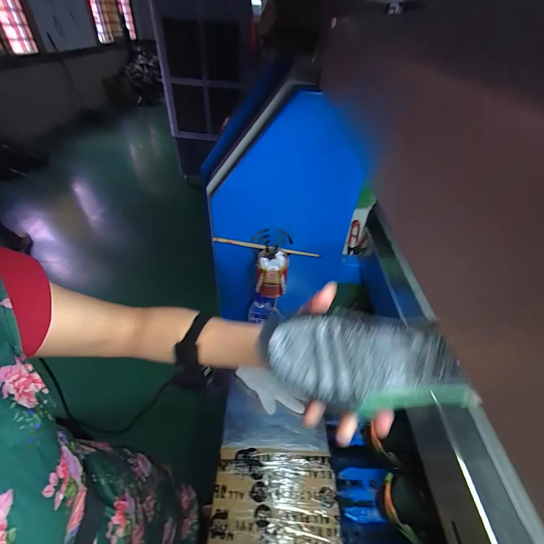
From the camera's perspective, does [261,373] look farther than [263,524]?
Yes

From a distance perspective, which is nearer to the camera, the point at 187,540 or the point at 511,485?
the point at 511,485

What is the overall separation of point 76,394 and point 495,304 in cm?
74.0

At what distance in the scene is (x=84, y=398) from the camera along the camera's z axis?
50.2 cm

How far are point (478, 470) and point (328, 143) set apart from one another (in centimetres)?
48.8

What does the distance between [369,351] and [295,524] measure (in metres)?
0.463

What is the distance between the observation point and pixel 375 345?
287mm

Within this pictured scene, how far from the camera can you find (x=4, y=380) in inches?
8.13

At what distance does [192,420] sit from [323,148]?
79.8 centimetres

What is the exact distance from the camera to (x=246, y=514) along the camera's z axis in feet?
1.747

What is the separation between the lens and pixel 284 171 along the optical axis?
55.8 centimetres

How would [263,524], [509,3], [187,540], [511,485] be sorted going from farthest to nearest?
1. [187,540]
2. [263,524]
3. [509,3]
4. [511,485]

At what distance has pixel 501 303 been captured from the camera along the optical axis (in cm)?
47.4

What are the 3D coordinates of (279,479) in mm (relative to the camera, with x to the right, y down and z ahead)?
(15, 423, 576)

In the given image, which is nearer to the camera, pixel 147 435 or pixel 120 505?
pixel 120 505

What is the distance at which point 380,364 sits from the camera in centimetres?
27.7

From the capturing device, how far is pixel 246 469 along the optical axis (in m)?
0.587

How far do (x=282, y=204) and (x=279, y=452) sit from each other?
0.539m

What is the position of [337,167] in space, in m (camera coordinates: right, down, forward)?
(0.125, -0.199, 0.541)

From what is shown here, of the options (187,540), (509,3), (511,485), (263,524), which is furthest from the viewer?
(187,540)

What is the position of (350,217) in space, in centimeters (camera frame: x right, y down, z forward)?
(16.6, -11.6, 59.6)

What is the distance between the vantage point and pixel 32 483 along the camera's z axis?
19.9cm

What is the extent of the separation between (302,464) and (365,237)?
0.503m
